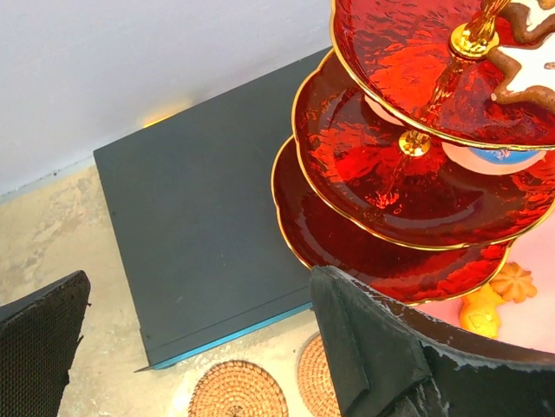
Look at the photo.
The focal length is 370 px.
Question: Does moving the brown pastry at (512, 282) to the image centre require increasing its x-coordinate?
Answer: No

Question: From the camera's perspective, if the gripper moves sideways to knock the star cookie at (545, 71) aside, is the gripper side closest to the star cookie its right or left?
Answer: Right

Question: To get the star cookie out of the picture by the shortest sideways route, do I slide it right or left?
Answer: Right

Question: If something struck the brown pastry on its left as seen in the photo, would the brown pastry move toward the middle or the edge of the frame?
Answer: The edge

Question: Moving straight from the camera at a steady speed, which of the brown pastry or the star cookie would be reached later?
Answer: The brown pastry

